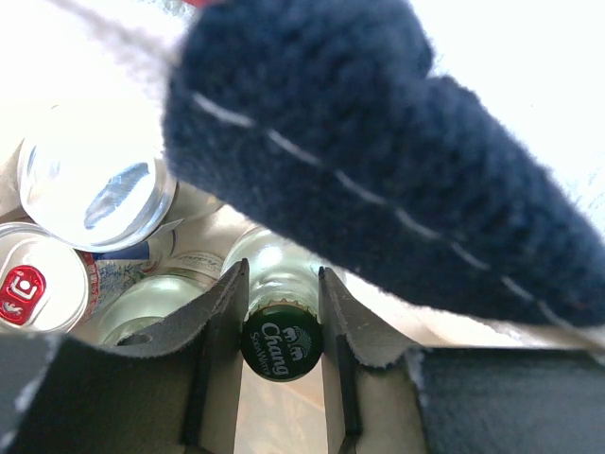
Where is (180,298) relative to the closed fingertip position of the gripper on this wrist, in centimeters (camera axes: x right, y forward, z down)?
(-5.3, 2.9, 1.6)

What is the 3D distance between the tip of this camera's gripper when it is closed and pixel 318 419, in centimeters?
18.7

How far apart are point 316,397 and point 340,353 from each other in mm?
251

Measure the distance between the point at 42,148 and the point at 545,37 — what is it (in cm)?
33.6

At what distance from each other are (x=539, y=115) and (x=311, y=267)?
24.9 cm

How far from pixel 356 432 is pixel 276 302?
5.5 centimetres

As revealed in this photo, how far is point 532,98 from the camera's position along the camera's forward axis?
284 mm

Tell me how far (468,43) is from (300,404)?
0.994 ft

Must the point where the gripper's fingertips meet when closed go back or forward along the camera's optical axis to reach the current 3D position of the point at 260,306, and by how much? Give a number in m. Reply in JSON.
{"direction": "back", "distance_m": 0.031}

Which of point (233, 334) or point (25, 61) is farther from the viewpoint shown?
point (25, 61)

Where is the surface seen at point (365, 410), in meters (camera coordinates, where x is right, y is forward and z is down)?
(0.010, 0.059, 0.029)

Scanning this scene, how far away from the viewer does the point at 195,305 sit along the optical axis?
0.099 m

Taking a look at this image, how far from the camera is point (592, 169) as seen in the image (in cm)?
29.4

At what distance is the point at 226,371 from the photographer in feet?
0.329

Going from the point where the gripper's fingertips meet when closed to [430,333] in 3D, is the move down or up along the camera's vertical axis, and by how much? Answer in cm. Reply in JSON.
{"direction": "down", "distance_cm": 6.6}

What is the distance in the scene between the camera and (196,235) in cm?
27.8

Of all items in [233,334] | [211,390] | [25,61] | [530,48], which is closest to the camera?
[211,390]

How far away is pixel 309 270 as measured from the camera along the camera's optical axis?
149 millimetres

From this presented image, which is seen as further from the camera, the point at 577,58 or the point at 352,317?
the point at 577,58

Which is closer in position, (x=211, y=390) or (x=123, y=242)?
(x=211, y=390)

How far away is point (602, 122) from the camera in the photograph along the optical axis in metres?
0.290

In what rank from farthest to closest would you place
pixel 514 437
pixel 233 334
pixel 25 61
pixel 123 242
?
1. pixel 25 61
2. pixel 123 242
3. pixel 233 334
4. pixel 514 437

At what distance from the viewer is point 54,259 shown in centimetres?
14.7

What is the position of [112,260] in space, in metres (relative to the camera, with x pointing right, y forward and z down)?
(-0.087, 0.170, 0.014)

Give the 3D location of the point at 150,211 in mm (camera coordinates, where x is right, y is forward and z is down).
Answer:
(-54, 132, -6)

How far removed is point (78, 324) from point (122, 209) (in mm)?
64

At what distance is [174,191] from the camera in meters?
0.137
